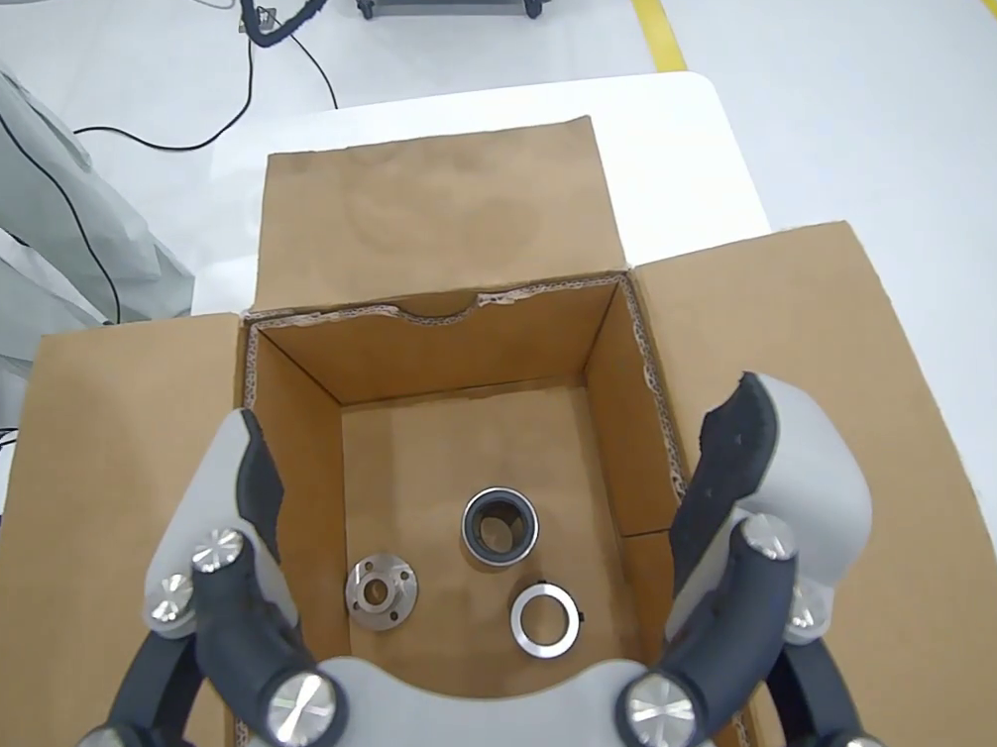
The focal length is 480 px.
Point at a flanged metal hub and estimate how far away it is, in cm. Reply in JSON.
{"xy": [381, 589], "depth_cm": 36.9}
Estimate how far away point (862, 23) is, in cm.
148.7
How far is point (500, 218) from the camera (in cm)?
29.5
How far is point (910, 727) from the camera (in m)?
0.178
